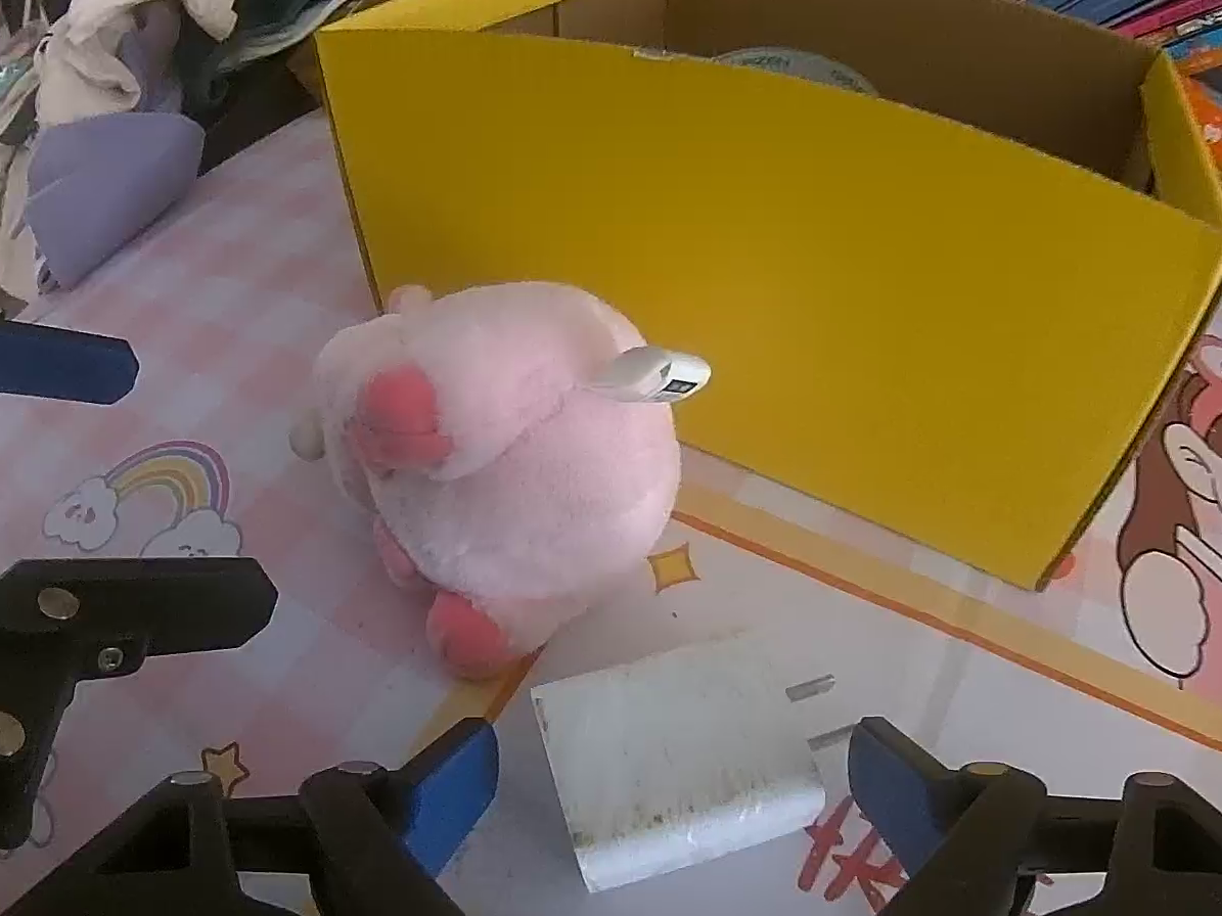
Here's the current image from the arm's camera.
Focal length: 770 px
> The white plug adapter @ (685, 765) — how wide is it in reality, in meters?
~0.048 meters
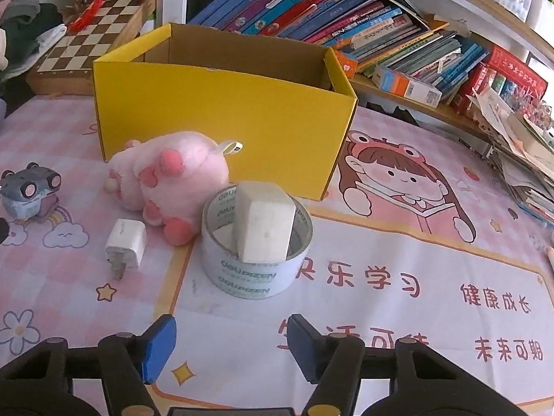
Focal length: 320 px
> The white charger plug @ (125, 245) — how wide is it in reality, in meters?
~0.029 meters
